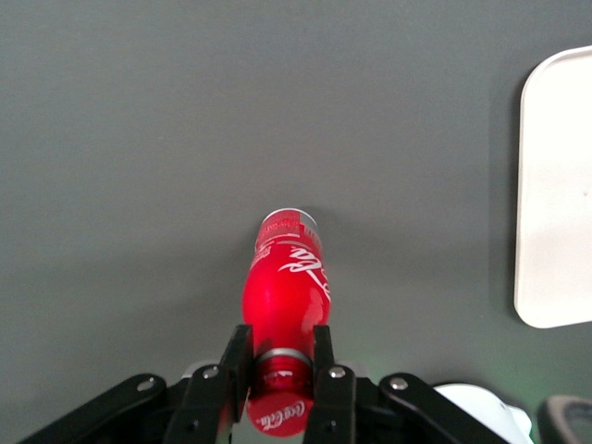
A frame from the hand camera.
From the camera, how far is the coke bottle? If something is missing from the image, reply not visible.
7.1 inches
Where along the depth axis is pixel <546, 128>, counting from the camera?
11.6 inches
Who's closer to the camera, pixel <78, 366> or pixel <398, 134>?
pixel <398, 134>
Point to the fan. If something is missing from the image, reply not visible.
not visible
